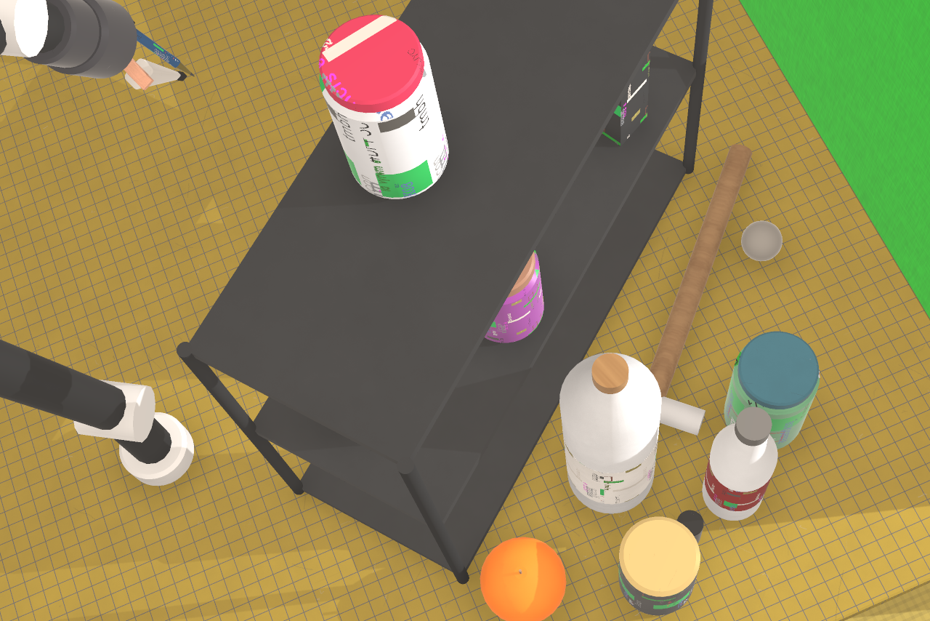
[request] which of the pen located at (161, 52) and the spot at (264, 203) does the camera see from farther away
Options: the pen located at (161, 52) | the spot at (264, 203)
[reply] the spot at (264, 203)
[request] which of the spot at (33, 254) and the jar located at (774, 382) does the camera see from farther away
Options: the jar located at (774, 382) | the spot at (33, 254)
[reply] the spot at (33, 254)
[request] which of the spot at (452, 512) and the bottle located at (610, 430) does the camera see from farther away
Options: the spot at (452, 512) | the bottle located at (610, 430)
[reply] the spot at (452, 512)
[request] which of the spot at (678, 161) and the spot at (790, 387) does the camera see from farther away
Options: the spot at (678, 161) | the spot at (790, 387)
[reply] the spot at (678, 161)
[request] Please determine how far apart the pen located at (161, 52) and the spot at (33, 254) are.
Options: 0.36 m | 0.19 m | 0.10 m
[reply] 0.36 m
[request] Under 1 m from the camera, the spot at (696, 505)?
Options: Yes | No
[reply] No
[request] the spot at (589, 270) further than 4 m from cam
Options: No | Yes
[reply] No
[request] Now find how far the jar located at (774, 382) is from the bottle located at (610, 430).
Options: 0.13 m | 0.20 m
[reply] 0.20 m
